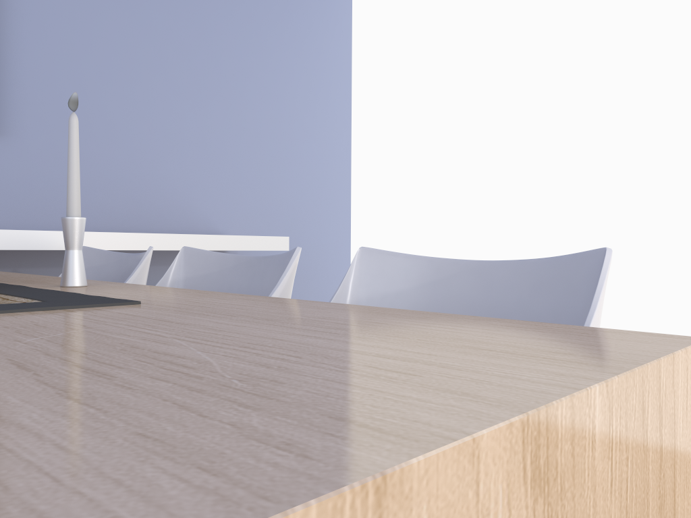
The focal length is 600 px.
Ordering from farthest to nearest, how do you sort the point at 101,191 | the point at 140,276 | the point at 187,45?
the point at 187,45 → the point at 101,191 → the point at 140,276

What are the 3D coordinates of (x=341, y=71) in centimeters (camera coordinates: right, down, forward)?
(-2, -110, 351)

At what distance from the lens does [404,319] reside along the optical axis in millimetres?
598

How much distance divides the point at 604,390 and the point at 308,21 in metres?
3.31

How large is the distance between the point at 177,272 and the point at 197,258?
6 centimetres

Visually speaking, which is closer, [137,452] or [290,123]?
[137,452]

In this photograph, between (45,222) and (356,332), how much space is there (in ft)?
7.18

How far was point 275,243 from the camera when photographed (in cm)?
257

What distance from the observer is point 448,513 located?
214 millimetres

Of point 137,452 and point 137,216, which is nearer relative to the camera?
point 137,452

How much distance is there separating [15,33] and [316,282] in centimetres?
185

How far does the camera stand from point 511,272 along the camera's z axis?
0.92m

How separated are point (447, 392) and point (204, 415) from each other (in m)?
0.12

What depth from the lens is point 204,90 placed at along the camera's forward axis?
284 cm

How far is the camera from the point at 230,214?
2958 mm

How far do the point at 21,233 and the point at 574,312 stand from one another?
5.51 ft

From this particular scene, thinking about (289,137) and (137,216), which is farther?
(289,137)

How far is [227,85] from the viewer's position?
2.93 m

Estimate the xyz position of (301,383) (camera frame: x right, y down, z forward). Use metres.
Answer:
(-0.02, 0.06, 0.31)

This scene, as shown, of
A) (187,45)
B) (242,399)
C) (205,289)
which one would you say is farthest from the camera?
(187,45)

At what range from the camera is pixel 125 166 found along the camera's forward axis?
256 cm

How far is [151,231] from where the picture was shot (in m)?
2.65

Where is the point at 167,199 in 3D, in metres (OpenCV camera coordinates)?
(-0.80, -0.27, 2.71)
